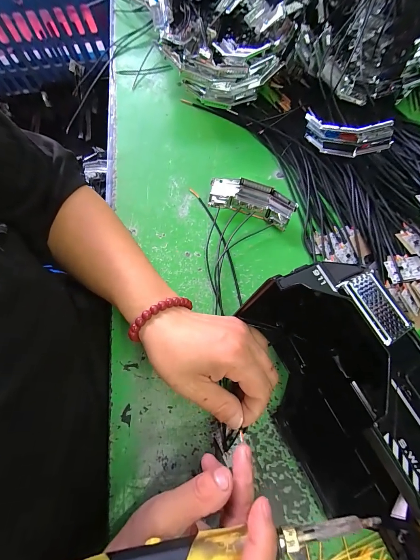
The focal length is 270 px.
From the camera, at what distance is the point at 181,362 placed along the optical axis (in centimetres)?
20.2

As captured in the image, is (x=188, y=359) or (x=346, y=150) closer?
(x=188, y=359)

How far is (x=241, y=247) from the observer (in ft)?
1.021

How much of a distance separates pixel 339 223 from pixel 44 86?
0.887 meters

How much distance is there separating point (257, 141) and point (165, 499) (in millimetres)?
385

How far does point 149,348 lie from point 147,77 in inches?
15.83

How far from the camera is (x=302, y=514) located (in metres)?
0.236

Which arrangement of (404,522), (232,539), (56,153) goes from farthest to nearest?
1. (56,153)
2. (404,522)
3. (232,539)

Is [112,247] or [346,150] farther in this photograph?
[346,150]

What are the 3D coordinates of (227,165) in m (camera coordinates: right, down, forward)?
(0.022, -0.148, 0.350)

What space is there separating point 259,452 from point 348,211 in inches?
10.74

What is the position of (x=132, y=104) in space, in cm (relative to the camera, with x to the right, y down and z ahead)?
(-11.2, -25.4, 39.1)

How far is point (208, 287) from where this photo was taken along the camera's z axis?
0.300 m

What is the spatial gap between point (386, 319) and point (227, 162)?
10.36 inches

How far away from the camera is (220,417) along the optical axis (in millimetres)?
209

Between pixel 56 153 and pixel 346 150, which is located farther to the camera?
pixel 346 150

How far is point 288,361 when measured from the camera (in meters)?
0.269

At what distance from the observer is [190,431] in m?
0.258

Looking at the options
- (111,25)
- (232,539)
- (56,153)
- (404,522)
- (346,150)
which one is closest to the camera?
(232,539)

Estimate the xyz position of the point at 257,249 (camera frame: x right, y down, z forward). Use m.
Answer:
(0.054, -0.036, 0.312)

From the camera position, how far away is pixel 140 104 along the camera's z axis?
0.391 m

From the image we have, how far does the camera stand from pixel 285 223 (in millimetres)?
304

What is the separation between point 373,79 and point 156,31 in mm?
315
